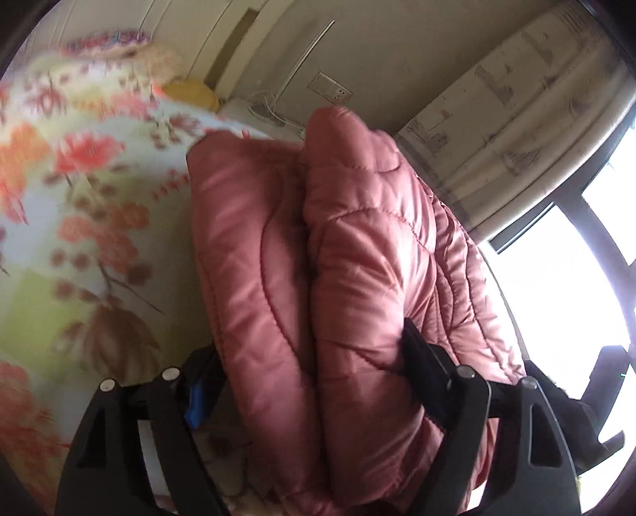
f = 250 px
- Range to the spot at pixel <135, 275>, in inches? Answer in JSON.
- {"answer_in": 5}
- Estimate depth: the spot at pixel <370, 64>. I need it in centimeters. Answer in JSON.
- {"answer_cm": 74}
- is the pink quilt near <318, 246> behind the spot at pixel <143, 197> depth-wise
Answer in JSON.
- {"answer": false}
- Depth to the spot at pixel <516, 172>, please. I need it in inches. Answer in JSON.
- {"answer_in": 19}
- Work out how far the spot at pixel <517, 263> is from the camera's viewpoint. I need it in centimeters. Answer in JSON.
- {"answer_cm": 82}
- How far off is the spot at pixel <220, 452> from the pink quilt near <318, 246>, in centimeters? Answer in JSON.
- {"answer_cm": 12}
